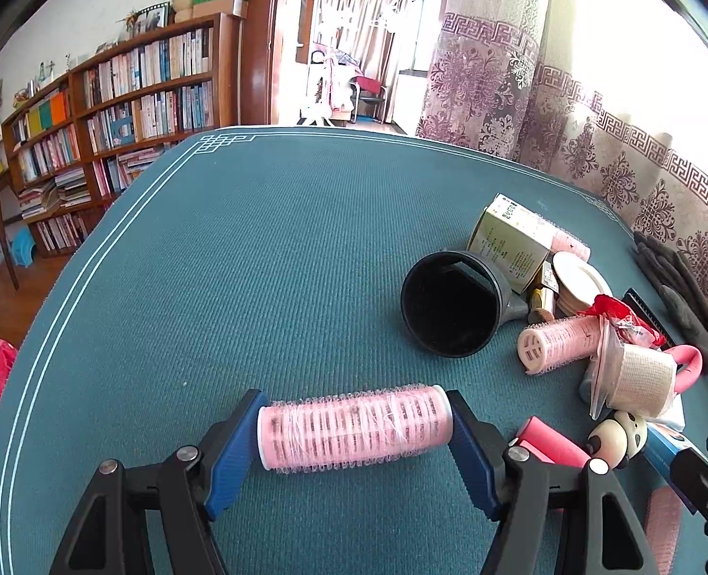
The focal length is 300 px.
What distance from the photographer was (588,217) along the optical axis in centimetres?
33.9

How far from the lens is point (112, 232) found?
192 mm

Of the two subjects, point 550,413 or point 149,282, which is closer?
point 550,413

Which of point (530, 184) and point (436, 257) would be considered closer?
point (436, 257)

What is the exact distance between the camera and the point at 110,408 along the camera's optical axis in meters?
0.099

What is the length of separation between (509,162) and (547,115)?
0.577 feet

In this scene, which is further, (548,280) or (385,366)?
(548,280)

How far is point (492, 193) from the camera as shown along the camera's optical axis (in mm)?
305

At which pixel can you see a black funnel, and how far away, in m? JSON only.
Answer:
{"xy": [450, 310], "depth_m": 0.151}

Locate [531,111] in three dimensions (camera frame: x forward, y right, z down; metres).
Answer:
(0.434, 0.347, -0.360)

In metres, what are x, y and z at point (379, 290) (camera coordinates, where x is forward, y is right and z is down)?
(0.174, 0.015, 0.002)

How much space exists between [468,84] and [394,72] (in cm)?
400.6

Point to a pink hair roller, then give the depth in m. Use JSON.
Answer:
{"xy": [353, 432], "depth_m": 0.086}

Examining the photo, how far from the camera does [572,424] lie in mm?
119

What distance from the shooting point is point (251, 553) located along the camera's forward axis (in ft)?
0.230

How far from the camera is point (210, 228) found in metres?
0.202

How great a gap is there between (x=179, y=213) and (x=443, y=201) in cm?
23.8

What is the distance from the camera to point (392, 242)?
0.208m

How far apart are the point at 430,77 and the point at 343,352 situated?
1.934 ft
